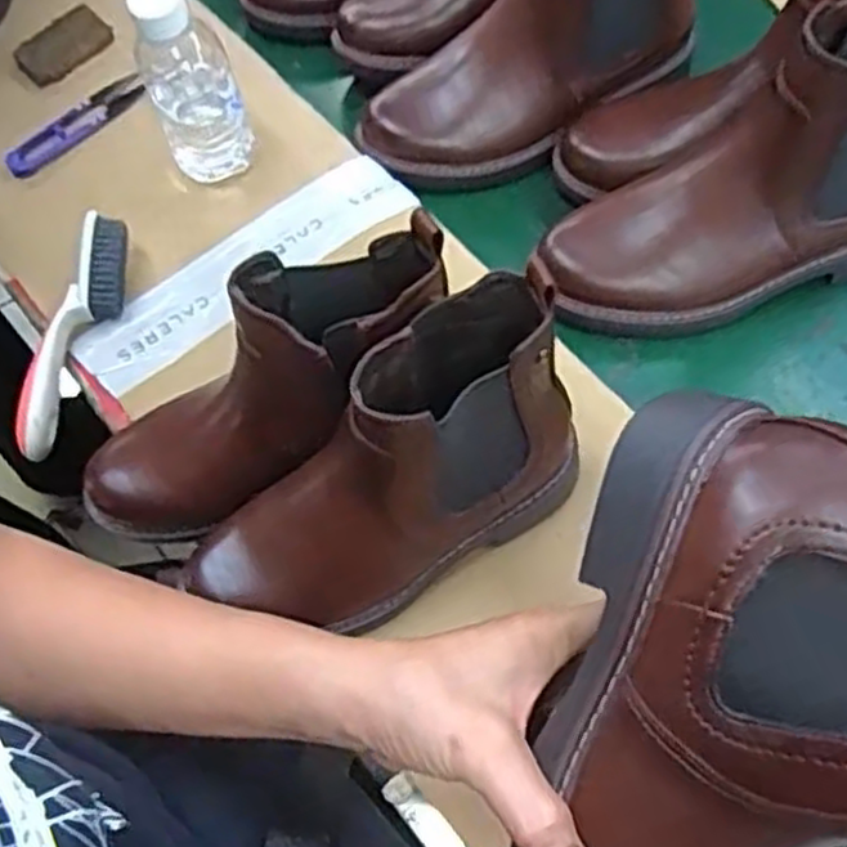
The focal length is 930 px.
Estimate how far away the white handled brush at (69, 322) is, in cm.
61.3
